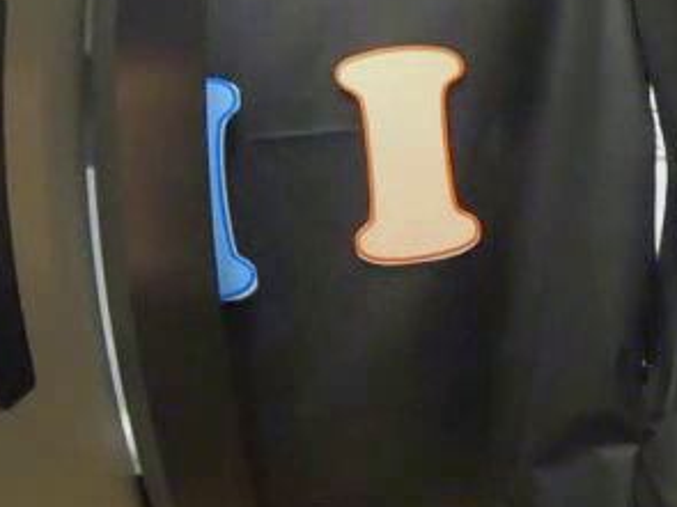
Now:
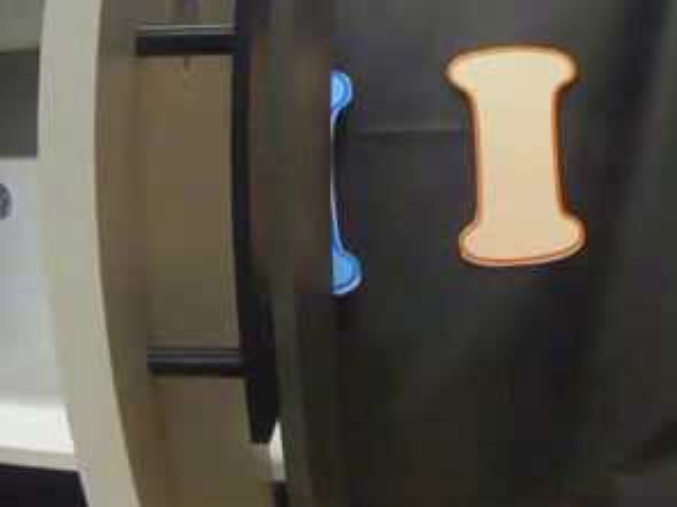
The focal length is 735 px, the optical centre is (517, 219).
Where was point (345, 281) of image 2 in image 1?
[239, 286]
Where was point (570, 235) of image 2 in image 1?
[466, 230]
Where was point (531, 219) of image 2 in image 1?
[426, 216]
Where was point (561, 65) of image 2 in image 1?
[448, 62]
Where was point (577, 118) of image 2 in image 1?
[469, 113]
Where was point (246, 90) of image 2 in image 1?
out of view
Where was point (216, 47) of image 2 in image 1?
out of view
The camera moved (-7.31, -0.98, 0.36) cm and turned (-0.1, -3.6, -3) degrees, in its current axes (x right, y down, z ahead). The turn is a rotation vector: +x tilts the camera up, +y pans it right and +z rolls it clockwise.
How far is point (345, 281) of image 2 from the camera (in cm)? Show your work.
In image 1: (239, 286)
Lens distortion: too large to triangulate
Estimated depth: about 83.6 cm
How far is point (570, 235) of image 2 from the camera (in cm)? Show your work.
In image 1: (466, 230)
Lens distortion: small
Without the rotation = (466, 230) rotated by (0.1, 3.6, 3) degrees = (512, 227)
Parallax in x = 512 - 570 = -58 px
Pixels from centre = 512 - 517 = -5 px
Depth = (focal length * move right - pixels from centre * move ahead) / parallax = (735 * (-7.31) - (-5) * 0.36) / (-58) = (-5372.85 - (-1.8)) / (-58) = -5371.05 / (-58) = 92.6 cm
